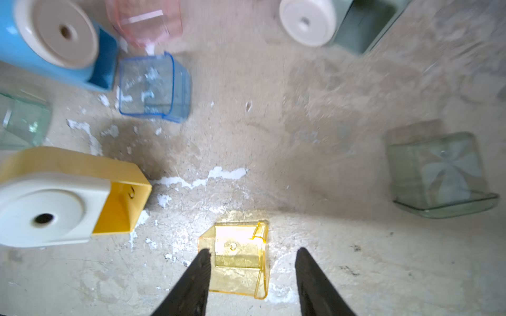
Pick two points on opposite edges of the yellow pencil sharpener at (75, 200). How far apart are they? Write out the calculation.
True span ≈ 6.9 cm
Opposite edges: (75, 151), (75, 243)
Apparent span = 243 − 151 = 92 px
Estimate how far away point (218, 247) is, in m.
0.181
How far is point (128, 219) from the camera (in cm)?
17.5
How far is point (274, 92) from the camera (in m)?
0.176
